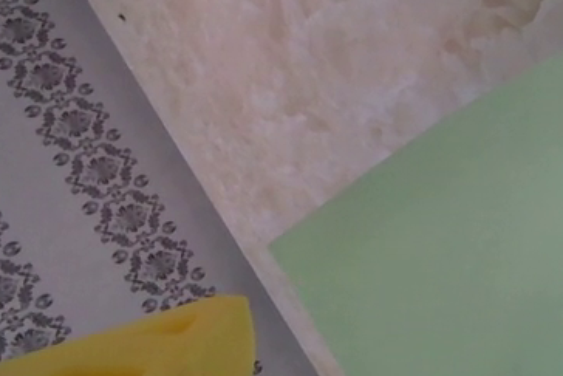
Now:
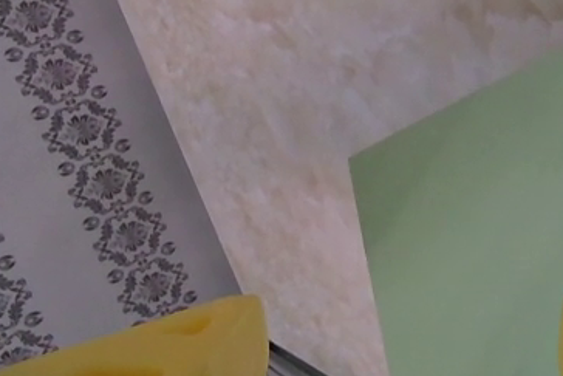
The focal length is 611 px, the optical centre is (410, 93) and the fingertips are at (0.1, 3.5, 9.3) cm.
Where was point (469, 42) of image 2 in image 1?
[464, 70]
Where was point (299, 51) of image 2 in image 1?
[332, 129]
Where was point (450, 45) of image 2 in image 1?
[450, 78]
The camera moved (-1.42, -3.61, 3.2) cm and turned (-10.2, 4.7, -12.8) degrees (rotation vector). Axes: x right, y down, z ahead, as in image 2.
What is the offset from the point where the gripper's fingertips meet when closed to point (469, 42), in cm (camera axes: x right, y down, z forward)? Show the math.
Same point in image 1: (464, 70)
Lens distortion: small
With the camera's turn undone = (464, 70) rotated by (10.2, -4.7, 12.8) degrees = (431, -32)
Disparity in y = -32 - 42 = -74 px
Pixels from centre = -32 - 93 = -125 px
Depth = (focal length · move down - pixels from centre · move ahead) / disparity = (611 · (-3.61) - (-125) · 3.2) / (-74) = (-2205.71 - (-400)) / (-74) = -1805.71 / (-74) = 24.4 cm
Right of the camera = (x - centre x) · depth / focal length = (469 - 410) · 24.4 / 611 = 2.4 cm
Down from the camera = (y - centre y) · depth / focal length = (42 - 93) · 24.4 / 611 = -2.0 cm
Offset = (right, down, depth) - fingertips = (2.4, -2.0, 24.4) - (0.1, 3.5, 9.3) = (2.3, -5.5, 15.1) cm
Between the fingers? no
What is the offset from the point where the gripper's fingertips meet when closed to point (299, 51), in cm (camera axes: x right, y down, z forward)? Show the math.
Same point in image 1: (332, 129)
Lens distortion: small
With the camera's turn undone = (332, 129) rotated by (10.2, -4.7, 12.8) degrees = (286, -4)
Disparity in y = -4 - 51 = -55 px
Pixels from centre = -4 - 93 = -97 px
Depth = (focal length · move down - pixels from centre · move ahead) / disparity = (611 · (-3.61) - (-97) · 3.2) / (-55) = (-2205.71 - (-310.4)) / (-55) = -1895.31 / (-55) = 34.5 cm
Right of the camera = (x - centre x) · depth / focal length = (299 - 410) · 34.5 / 611 = -6.3 cm
Down from the camera = (y - centre y) · depth / focal length = (51 - 93) · 34.5 / 611 = -2.4 cm
Offset = (right, down, depth) - fingertips = (-6.3, -2.4, 34.5) - (0.1, 3.5, 9.3) = (-6.4, -5.9, 25.2) cm
Between the fingers? no
